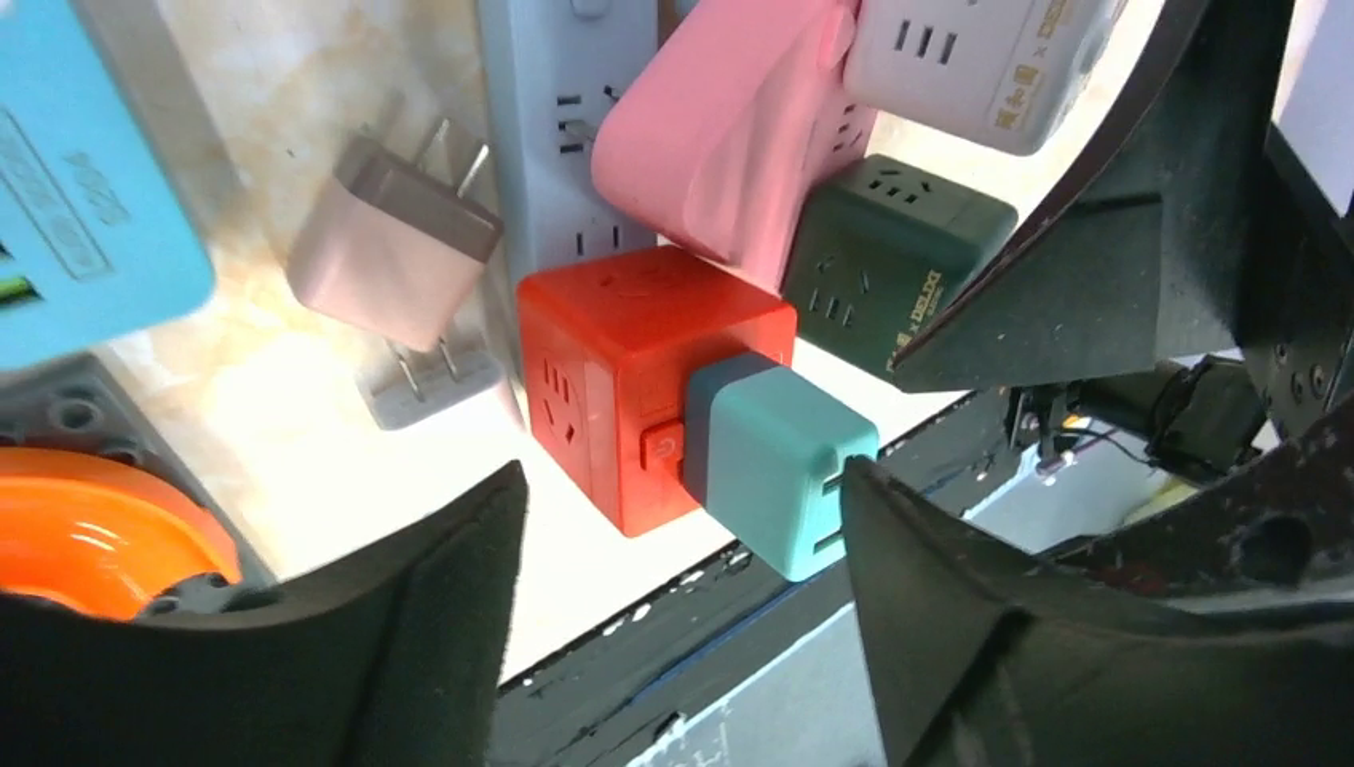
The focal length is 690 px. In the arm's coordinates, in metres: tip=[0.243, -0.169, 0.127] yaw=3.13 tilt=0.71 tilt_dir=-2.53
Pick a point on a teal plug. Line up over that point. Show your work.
Teal plug: pixel (779, 467)
Going straight down, the gripper lands at: (608, 407)
Error right in the picture ≈ 0.020 m
Error up in the picture ≈ -0.003 m
Picture right, in the arm's axes = (cos(yaw), sin(yaw)) = (cos(3.13), sin(3.13)) = (-1.000, 0.012)
Picture up, in the arm's axes = (-sin(yaw), cos(yaw)) = (-0.012, -1.000)
Move = error right · picture right + error up · picture up = 0.020 · (-1.000, 0.012) + (-0.003) · (-0.012, -1.000) = (-0.020, 0.003) m
Target = tip + move = (0.243, -0.169) + (-0.020, 0.003) = (0.223, -0.166) m
Distance to move = √((-0.020)² + 0.003²) = 0.02022 m
Already lined up (within 0.02 m)? 0.02022 ≥ 0.02, so no
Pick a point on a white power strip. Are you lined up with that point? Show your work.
White power strip: pixel (550, 130)
Going straight down, the gripper lands at: (608, 407)
Error right in the picture ≈ 0.012 m (measured in the arm's xy plane; from this camera angle, the point appears left of the landing spot)
Error up in the picture ≈ 0.060 m
Picture right, in the arm's axes = (cos(yaw), sin(yaw)) = (cos(3.13), sin(3.13)) = (-1.000, 0.012)
Picture up, in the arm's axes = (-sin(yaw), cos(yaw)) = (-0.012, -1.000)
Move = error right · picture right + error up · picture up = 0.012 · (-1.000, 0.012) + 0.060 · (-0.012, -1.000) = (-0.013, -0.060) m
Target = tip + move = (0.243, -0.169) + (-0.013, -0.060) = (0.230, -0.229) m
Distance to move = √((-0.013)² + (-0.060)²) = 0.061 m
Lined up (within 0.02 m)? 0.061 ≥ 0.02, so no
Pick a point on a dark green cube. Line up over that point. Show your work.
Dark green cube: pixel (885, 258)
Going straight down, the gripper lands at: (608, 407)
Error right in the picture ≈ 0.096 m
Error up in the picture ≈ 0.022 m
Picture right, in the arm's axes = (cos(yaw), sin(yaw)) = (cos(3.13), sin(3.13)) = (-1.000, 0.012)
Picture up, in the arm's axes = (-sin(yaw), cos(yaw)) = (-0.012, -1.000)
Move = error right · picture right + error up · picture up = 0.096 · (-1.000, 0.012) + 0.022 · (-0.012, -1.000) = (-0.096, -0.021) m
Target = tip + move = (0.243, -0.169) + (-0.096, -0.021) = (0.147, -0.190) m
Distance to move = √((-0.096)² + (-0.021)²) = 0.098 m
Already lined up (within 0.02 m)? 0.098 ≥ 0.02, so no
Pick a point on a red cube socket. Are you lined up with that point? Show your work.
Red cube socket: pixel (639, 368)
Going straight down, the gripper lands at: (608, 407)
Error right in the picture ≈ 0.005 m
Error up in the picture ≈ 0.012 m
Picture right, in the arm's axes = (cos(yaw), sin(yaw)) = (cos(3.13), sin(3.13)) = (-1.000, 0.012)
Picture up, in the arm's axes = (-sin(yaw), cos(yaw)) = (-0.012, -1.000)
Move = error right · picture right + error up · picture up = 0.005 · (-1.000, 0.012) + 0.012 · (-0.012, -1.000) = (-0.005, -0.012) m
Target = tip + move = (0.243, -0.169) + (-0.005, -0.012) = (0.238, -0.181) m
Distance to move = √((-0.005)² + (-0.012)²) = 0.013 m
Lined up (within 0.02 m)? 0.013 < 0.02, so yes
